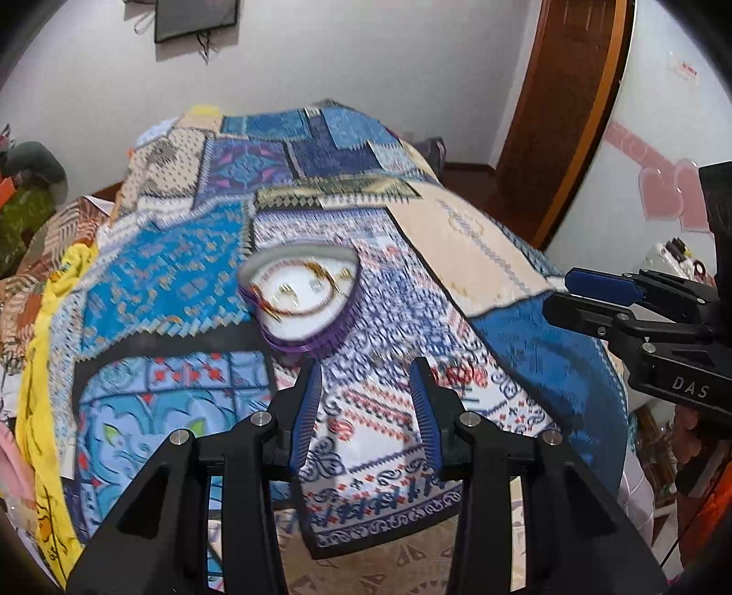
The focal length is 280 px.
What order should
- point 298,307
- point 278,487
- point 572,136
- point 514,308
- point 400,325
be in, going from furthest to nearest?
point 572,136 > point 514,308 > point 400,325 > point 298,307 > point 278,487

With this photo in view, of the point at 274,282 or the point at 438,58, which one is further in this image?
the point at 438,58

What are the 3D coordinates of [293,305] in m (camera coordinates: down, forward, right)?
(0.007, 0.204, -0.055)

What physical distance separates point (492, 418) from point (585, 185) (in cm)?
119.9

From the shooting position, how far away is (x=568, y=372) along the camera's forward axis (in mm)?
179

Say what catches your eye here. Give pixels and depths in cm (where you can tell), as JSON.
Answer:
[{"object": "patterned bedspread", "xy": [375, 256], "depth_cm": 29.3}, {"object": "yellow cloth", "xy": [41, 368]}, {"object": "wooden door", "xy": [562, 114], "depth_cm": 118.0}, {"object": "purple heart-shaped jewelry box", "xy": [304, 300], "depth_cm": 20.7}]

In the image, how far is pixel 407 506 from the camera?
0.410 ft

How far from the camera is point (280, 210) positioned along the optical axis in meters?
0.313

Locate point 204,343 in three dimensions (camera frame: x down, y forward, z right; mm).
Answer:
(38, 191, -127)

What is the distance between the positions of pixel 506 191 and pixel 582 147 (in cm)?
115.0

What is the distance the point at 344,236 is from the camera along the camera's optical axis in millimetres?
306

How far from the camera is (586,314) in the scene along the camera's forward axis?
0.112 metres

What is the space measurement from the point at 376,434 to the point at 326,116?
813 millimetres

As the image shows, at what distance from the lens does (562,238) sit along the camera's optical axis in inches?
40.79

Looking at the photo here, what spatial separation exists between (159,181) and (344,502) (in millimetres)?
595

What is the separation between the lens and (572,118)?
1125 millimetres

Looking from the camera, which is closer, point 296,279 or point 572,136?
point 296,279

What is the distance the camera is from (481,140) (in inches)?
71.24
